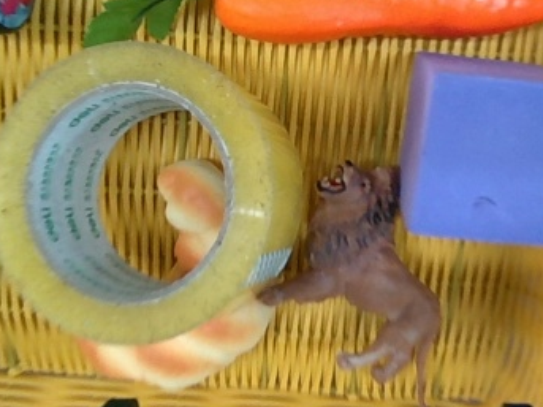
<question>What distance is the point at (442, 301) from the camera at?</question>
<answer>298 mm.</answer>
<question>What distance is the point at (437, 320) from the camera at?</question>
<answer>279 mm.</answer>
<question>What distance is the point at (140, 279) from the camera at?</question>
<answer>273 mm.</answer>
<question>What distance is the point at (399, 86) from the camera at?</question>
<answer>271 mm.</answer>
<question>What distance is the point at (94, 171) from the camera at?</question>
<answer>285 mm.</answer>
<question>What distance is the point at (385, 312) from the camera at?</question>
<answer>275 mm.</answer>
<question>depth of the point at (304, 138)</question>
<answer>286 mm.</answer>
